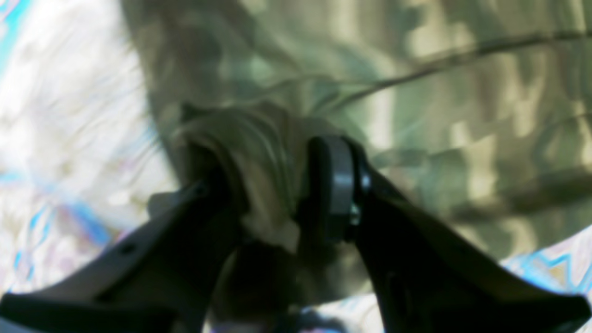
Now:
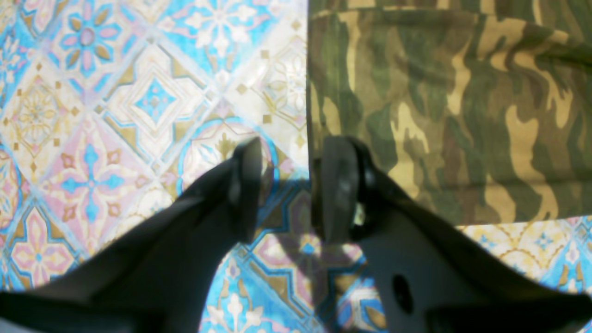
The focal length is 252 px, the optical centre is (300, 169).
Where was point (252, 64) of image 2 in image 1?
[16, 63]
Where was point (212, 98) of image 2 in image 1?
out of view
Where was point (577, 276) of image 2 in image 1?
hidden
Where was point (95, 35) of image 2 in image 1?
out of view
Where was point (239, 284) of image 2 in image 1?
out of view
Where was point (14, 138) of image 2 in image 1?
out of view
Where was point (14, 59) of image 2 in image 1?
out of view
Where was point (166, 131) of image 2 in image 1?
out of view
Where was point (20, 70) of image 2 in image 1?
out of view
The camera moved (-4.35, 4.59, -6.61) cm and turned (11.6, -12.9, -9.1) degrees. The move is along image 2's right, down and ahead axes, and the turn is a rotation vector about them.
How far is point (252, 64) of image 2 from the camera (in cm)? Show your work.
In image 1: (16, 63)
Lens distortion: too large to triangulate
Estimated depth ≈ 19.2 cm
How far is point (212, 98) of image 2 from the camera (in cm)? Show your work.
In image 1: out of view, so can't triangulate
Estimated depth ≈ 19.4 cm
